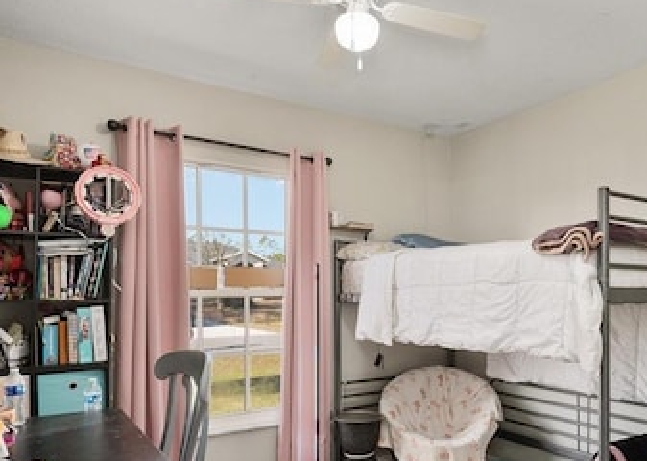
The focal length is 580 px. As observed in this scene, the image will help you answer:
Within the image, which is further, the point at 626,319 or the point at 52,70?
the point at 52,70

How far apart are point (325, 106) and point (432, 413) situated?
2.14m

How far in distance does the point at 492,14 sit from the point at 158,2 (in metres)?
1.41

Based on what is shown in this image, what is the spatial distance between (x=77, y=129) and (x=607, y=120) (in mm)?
2820

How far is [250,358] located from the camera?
3.65 m

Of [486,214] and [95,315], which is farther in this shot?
[486,214]

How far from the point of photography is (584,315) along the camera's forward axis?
203 centimetres

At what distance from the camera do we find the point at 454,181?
4.35 meters

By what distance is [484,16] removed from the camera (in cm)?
257

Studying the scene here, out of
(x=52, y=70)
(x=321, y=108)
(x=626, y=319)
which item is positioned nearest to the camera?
(x=626, y=319)

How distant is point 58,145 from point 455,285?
2.00 meters

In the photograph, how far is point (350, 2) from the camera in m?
2.14

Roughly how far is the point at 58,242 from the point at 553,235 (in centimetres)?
226

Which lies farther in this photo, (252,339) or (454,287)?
(252,339)

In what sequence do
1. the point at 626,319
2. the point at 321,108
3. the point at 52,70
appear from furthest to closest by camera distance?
the point at 321,108 → the point at 52,70 → the point at 626,319

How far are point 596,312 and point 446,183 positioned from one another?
2.46 metres

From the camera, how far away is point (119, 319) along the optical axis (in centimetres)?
312

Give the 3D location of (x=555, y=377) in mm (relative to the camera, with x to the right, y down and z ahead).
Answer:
(1326, 838, 3064)

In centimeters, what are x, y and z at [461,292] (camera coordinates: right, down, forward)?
(69, 31, 278)

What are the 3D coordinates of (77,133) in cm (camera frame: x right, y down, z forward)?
(-121, -47, 330)

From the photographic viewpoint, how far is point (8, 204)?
9.52ft

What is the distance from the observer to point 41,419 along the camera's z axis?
2619 millimetres

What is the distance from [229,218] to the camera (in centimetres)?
367
